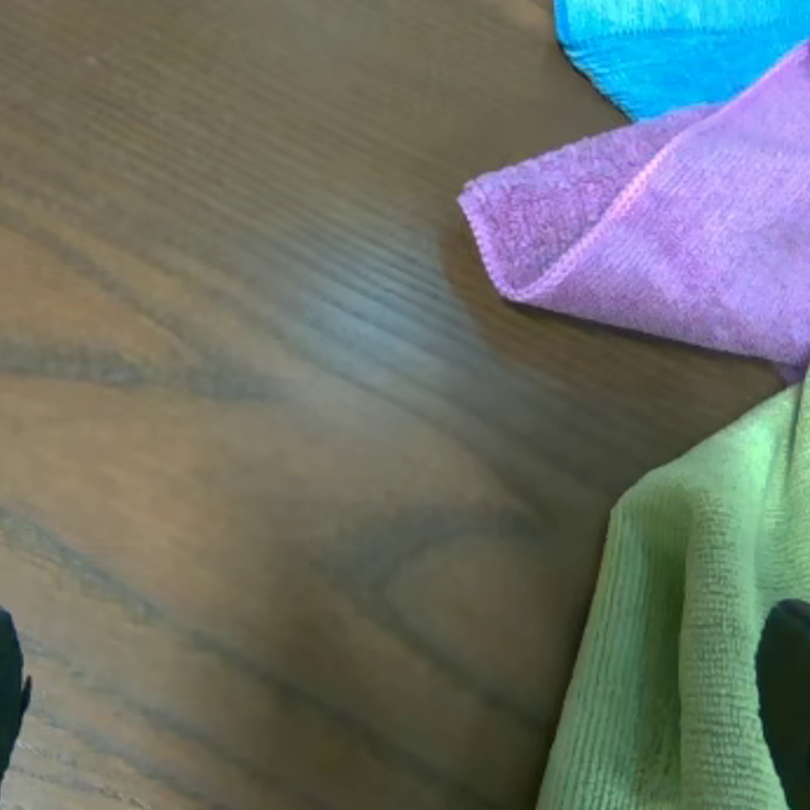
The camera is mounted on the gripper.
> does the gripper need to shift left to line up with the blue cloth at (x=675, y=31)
no
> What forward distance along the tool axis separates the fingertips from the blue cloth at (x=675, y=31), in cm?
25.5 centimeters from the fingertips.
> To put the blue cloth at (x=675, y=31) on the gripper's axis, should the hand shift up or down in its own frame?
You'd move up.
